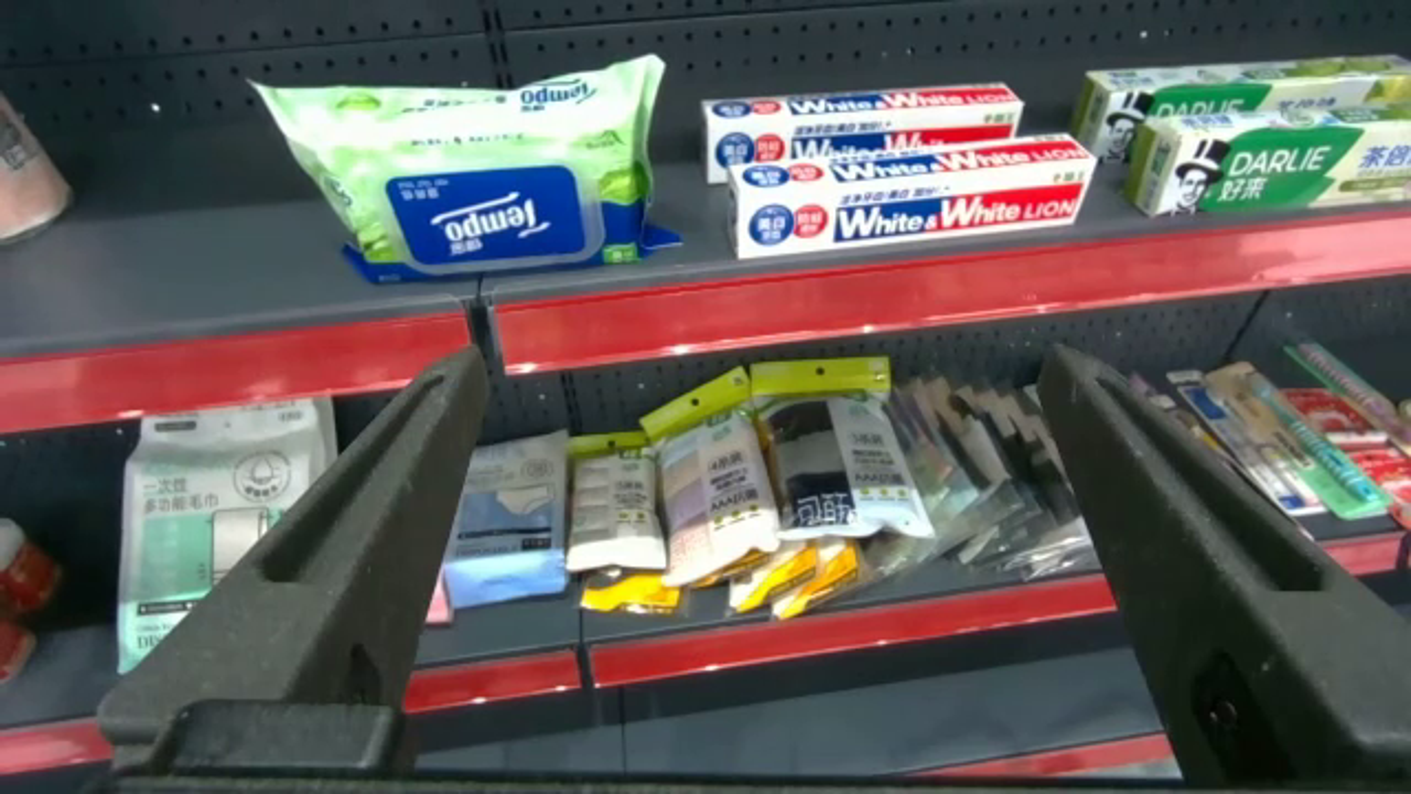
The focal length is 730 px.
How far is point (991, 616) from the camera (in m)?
0.713
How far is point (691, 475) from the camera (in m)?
0.761
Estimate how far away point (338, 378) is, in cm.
40.9
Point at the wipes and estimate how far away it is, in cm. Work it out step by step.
Position in the image: (477, 164)
Endpoints: (316, 182), (648, 160)
Apparent span = sqrt((648 - 316)**2 + (182 - 160)**2) = 333 px
Real span ~ 16.7 cm
Depth = focal length * real span / apparent span = 730 * 16.7 / 333 = 36.6 cm
